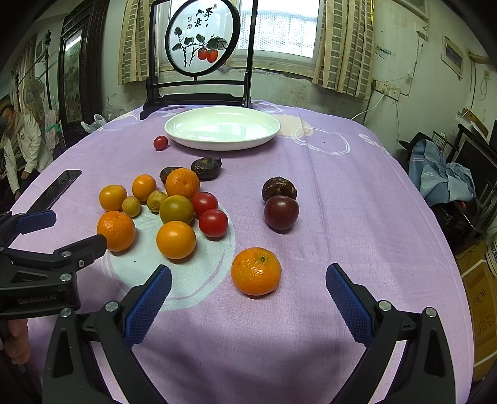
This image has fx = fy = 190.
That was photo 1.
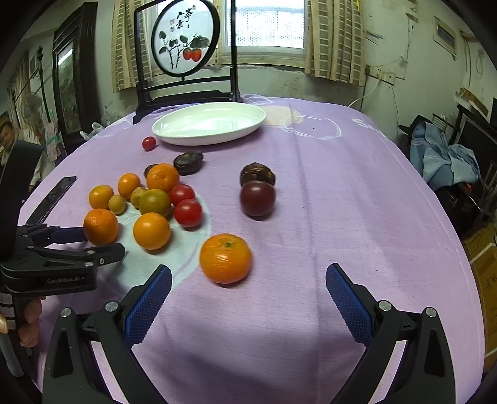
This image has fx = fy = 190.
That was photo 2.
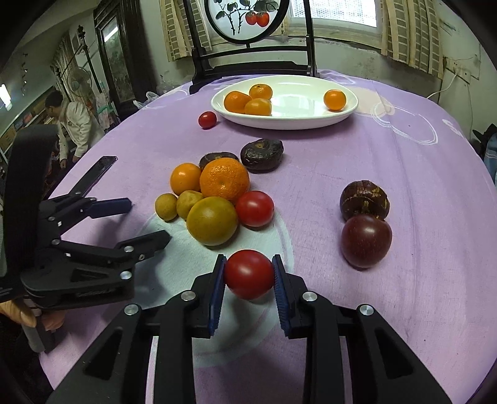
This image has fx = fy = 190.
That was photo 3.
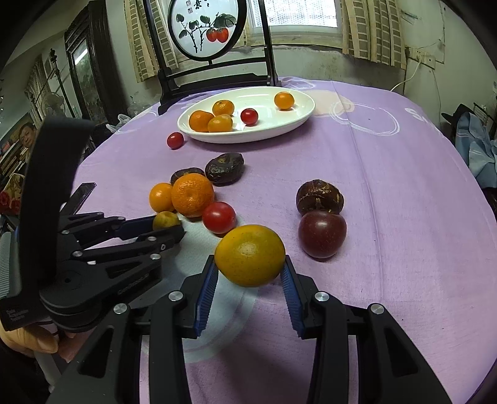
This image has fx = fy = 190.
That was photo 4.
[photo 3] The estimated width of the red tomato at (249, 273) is 0.028 m.
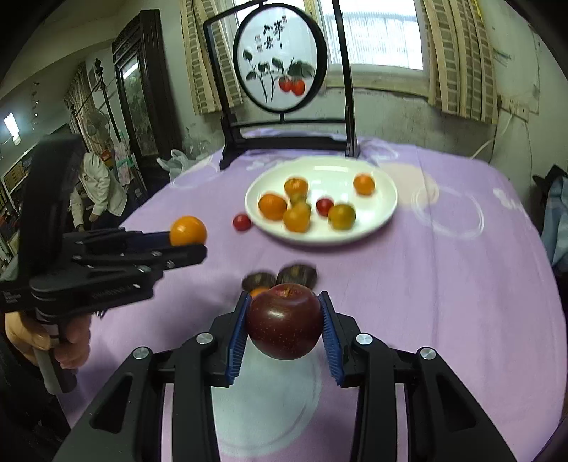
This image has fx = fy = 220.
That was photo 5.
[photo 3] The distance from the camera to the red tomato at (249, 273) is 0.099 m.
